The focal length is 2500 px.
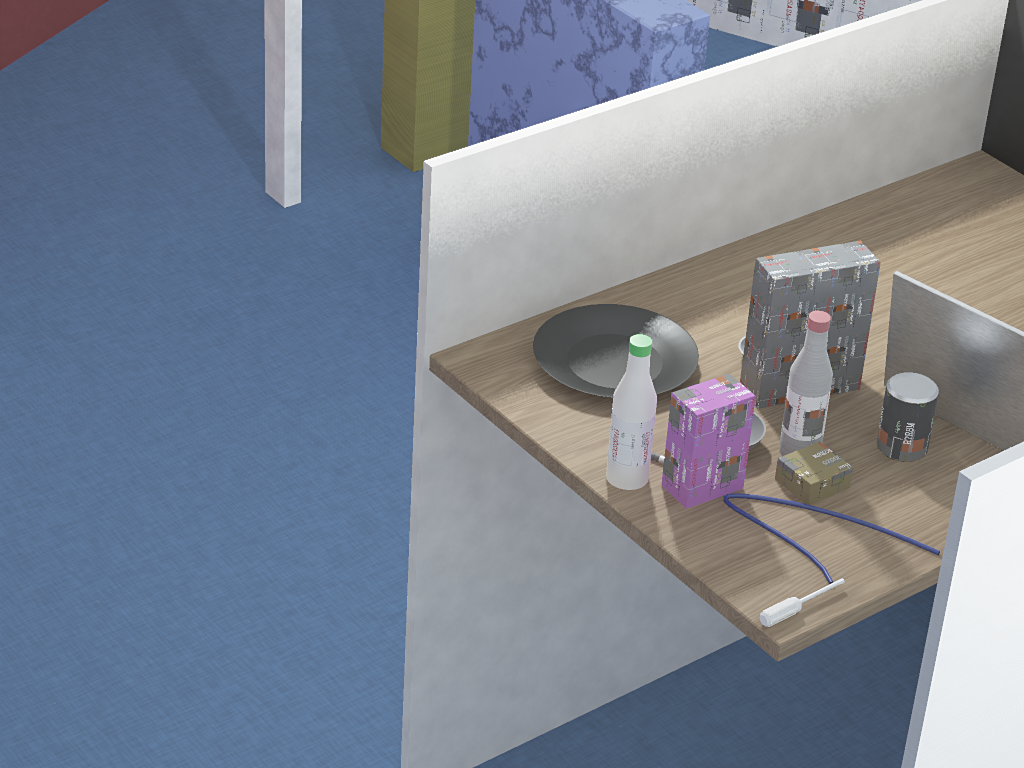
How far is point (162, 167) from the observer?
5919 millimetres

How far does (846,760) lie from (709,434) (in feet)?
3.922

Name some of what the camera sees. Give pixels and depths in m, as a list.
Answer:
- plate [602, 347]: 3.756 m

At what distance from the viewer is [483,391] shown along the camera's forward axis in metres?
3.653

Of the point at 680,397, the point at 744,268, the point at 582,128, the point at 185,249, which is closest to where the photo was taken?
the point at 680,397

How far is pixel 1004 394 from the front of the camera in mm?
3538

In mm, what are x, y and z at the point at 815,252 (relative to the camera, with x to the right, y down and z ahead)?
(437, -189, 3590)

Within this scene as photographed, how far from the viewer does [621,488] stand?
11.409 feet

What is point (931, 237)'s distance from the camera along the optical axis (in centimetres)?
407.6

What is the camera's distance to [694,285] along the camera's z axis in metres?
3.919

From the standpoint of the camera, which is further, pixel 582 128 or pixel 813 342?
pixel 582 128

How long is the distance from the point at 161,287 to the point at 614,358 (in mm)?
1998

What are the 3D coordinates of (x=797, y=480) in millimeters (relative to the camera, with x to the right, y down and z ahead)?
(397, 134, 3470)

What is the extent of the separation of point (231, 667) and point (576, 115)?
1.359 m

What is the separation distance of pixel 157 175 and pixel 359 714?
191.4 cm

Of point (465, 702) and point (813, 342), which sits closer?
point (813, 342)

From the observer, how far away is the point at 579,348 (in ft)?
12.304

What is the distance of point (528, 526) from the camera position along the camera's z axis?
4075mm
